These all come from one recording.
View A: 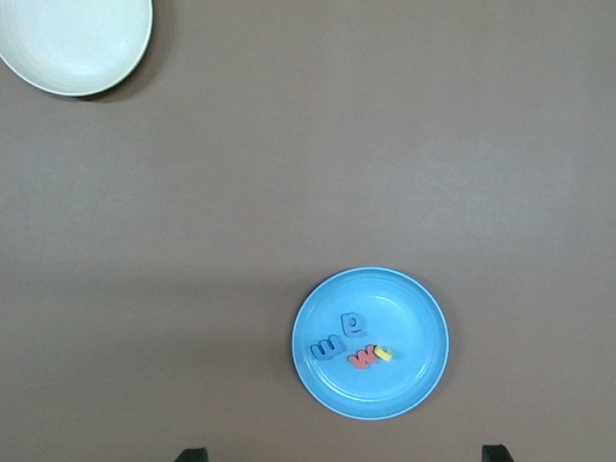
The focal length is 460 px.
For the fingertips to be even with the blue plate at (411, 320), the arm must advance 433 mm.
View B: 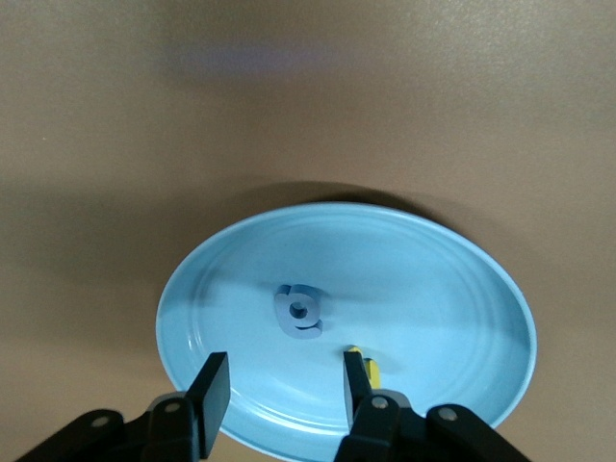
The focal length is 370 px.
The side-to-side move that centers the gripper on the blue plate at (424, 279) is 68 mm to the right.
